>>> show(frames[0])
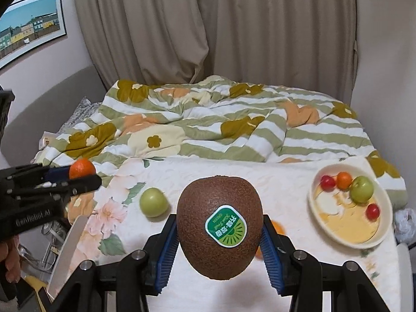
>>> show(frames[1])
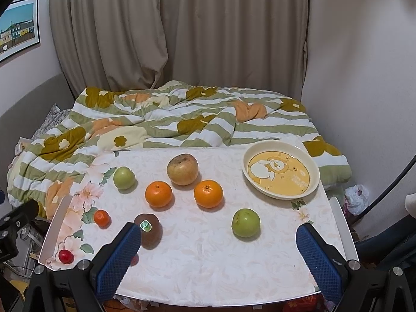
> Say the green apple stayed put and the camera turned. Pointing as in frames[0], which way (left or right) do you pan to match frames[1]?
Right.
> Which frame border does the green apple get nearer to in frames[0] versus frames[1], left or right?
Right.
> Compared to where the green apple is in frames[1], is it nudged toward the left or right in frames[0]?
Right.
